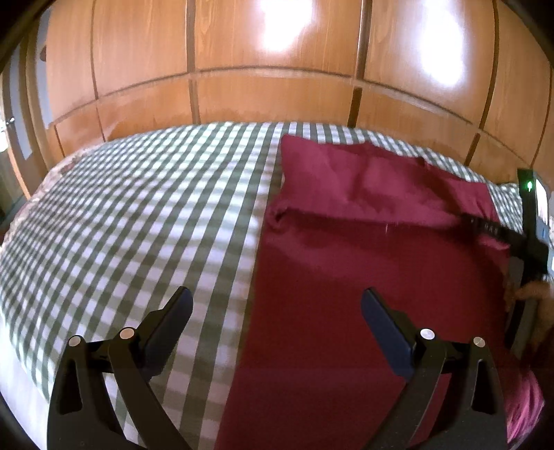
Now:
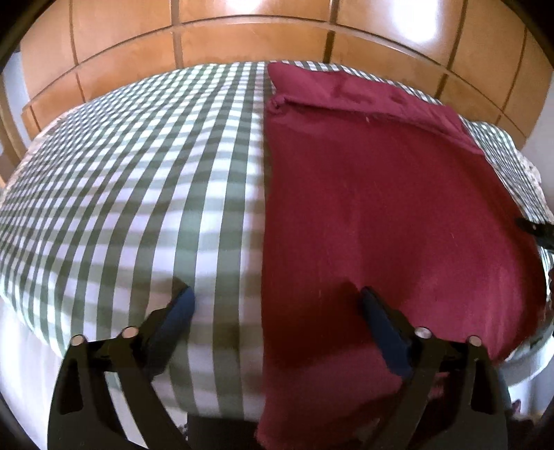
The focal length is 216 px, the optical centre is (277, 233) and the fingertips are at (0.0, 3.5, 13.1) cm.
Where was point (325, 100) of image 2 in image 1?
[337, 207]
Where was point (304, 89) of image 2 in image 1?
[315, 186]
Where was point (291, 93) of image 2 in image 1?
[298, 197]
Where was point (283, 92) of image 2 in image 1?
[288, 196]
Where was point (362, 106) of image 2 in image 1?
[381, 215]
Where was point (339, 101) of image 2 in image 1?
[354, 208]
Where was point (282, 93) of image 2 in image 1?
[286, 197]
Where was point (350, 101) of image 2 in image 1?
[368, 208]
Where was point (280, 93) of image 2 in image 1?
[284, 197]
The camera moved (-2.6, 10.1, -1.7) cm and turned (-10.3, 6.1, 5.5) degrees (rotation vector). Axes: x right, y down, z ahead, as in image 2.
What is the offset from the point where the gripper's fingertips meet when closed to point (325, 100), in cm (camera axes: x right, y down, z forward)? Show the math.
In image 1: (337, 207)
Lens distortion: too large to triangulate
Estimated depth ≈ 23.8 cm
Right of the camera ≈ 6.3 cm
Down from the camera ≈ -17.4 cm
From the fingertips = (right, down, depth) - fingertips = (6.3, -17.4, 23.8) - (0.0, 3.5, 13.1) = (6.3, -20.9, 10.7) cm
Between the fingers? no
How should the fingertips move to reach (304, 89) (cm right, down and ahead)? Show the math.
In image 1: (315, 186)
Lens distortion: too large to triangulate
Estimated depth ≈ 24.9 cm
Right of the camera ≈ 3.8 cm
Down from the camera ≈ -20.1 cm
From the fingertips = (right, down, depth) - fingertips = (3.8, -20.1, 24.9) - (0.0, 3.5, 13.1) = (3.8, -23.6, 11.8) cm
Between the fingers? no
